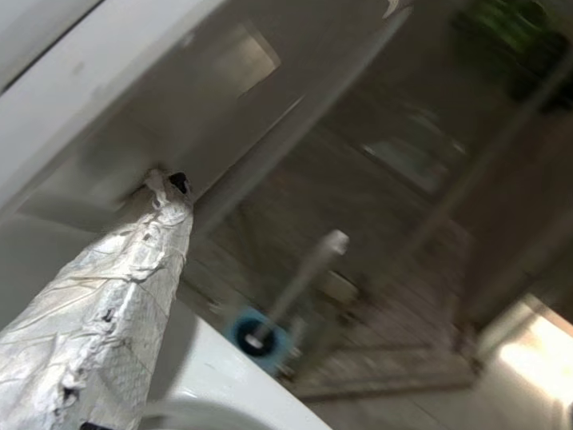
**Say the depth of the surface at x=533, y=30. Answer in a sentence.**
The depth is 142.3 centimetres.

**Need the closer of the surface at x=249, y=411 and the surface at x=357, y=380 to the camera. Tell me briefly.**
Closer: the surface at x=249, y=411

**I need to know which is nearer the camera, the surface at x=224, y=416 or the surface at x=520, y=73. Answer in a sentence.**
The surface at x=224, y=416 is closest.

